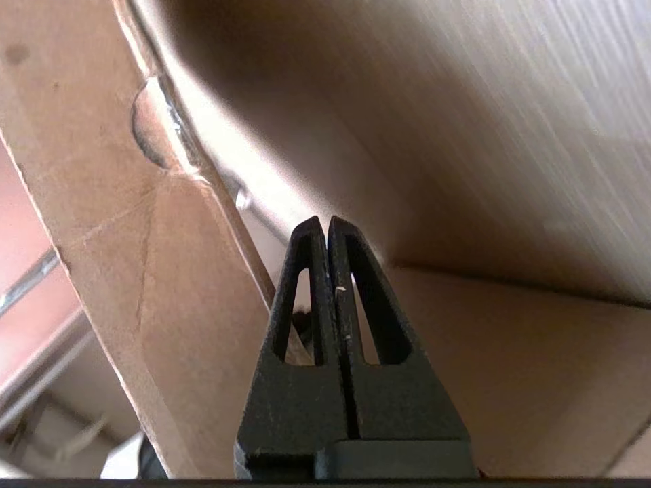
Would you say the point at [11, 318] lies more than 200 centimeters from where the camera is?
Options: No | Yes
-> No
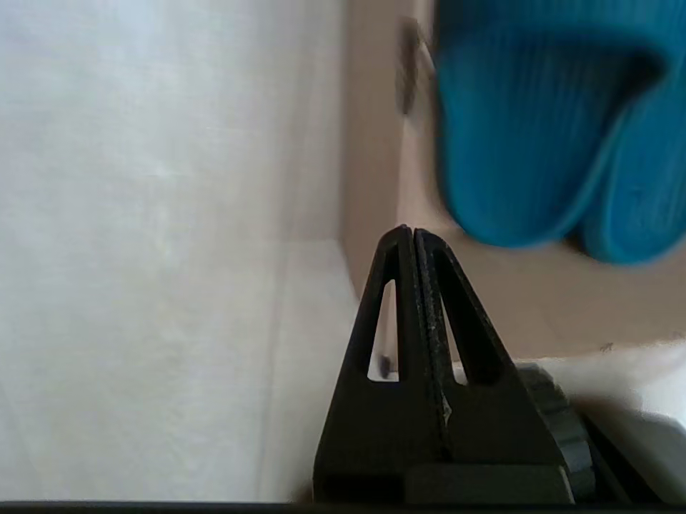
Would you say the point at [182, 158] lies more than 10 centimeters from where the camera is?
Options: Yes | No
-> Yes
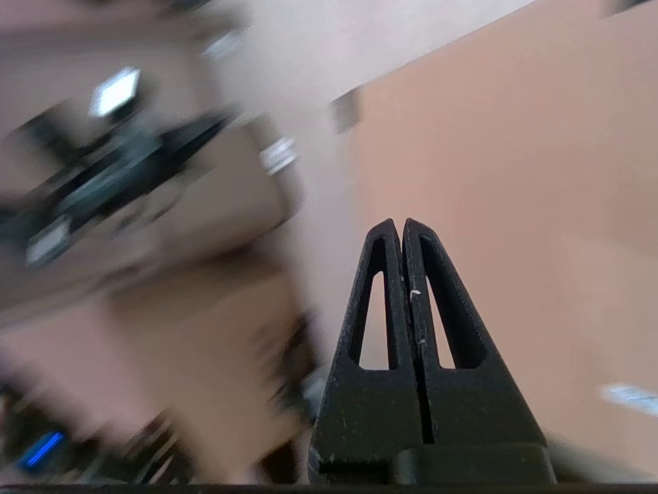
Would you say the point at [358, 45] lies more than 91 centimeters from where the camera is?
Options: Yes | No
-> No
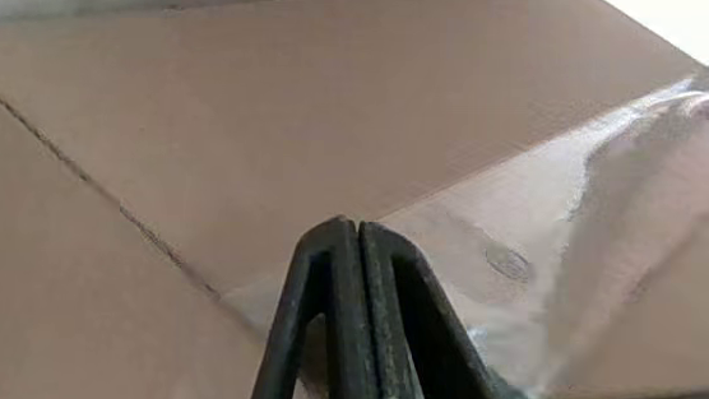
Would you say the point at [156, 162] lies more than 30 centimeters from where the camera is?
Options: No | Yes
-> No
